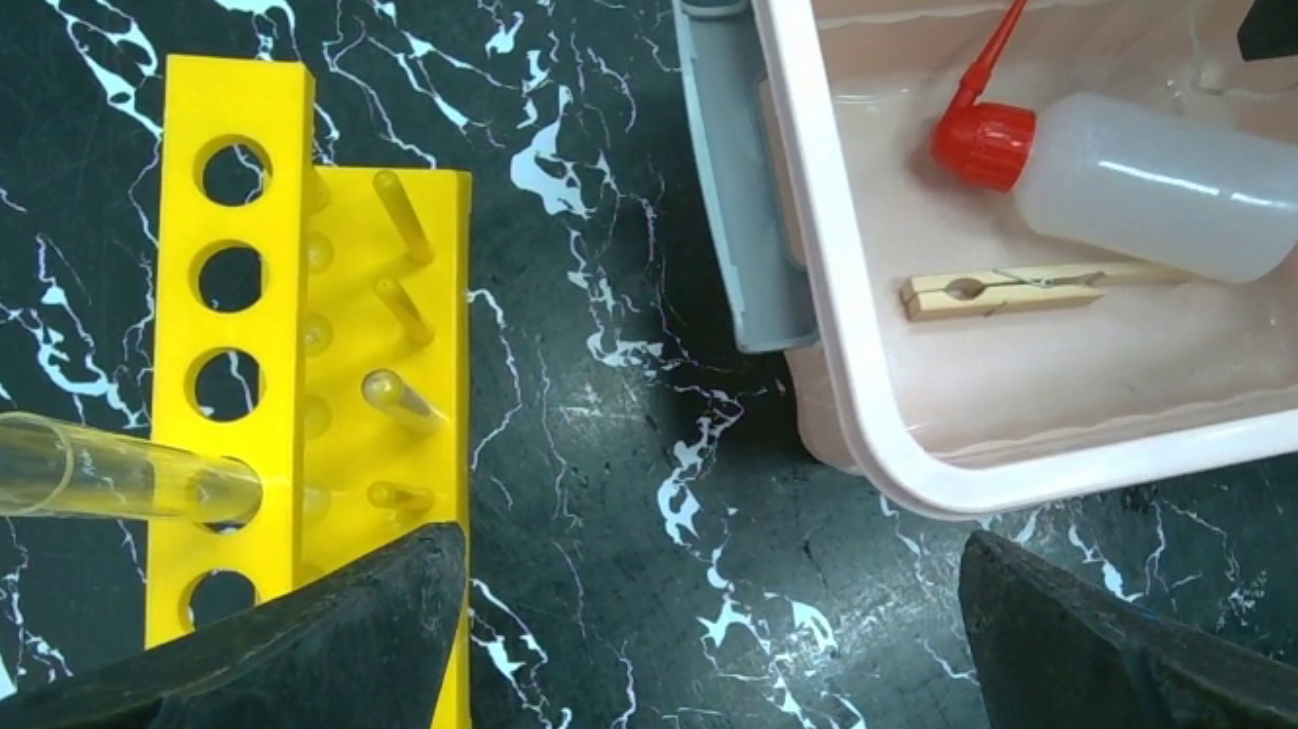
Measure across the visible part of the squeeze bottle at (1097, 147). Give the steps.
Real size ≈ 15.0 cm
Endpoints: (968, 71), (1284, 257)
Apparent size = √((1284 − 968)² + (257 − 71)²) = 367 px
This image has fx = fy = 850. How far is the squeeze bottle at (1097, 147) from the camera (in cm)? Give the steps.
Depth = focal length × real size / apparent size = 850 × 15.0 / 367 = 34.7 cm
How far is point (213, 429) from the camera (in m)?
0.24
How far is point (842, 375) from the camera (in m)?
0.21
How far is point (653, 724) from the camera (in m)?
0.34
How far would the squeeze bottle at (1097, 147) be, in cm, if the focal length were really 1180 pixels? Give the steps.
Depth = focal length × real size / apparent size = 1180 × 15.0 / 367 = 48.2 cm
